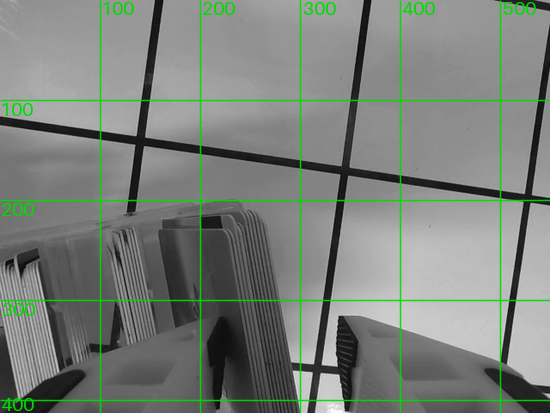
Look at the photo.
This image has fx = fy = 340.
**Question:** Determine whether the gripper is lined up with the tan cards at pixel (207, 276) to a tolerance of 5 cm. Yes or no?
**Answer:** yes

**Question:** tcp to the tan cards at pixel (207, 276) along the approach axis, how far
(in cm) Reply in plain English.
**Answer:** Counting only the direction the gripper points, the tan cards at pixel (207, 276) is ahead of the jaw tips by 1.2 cm.

